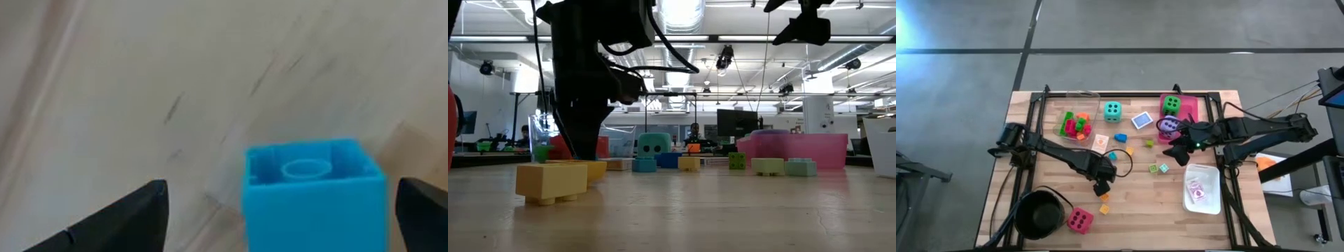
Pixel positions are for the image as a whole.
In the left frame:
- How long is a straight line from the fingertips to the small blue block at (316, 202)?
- Approx. 23 millimetres.
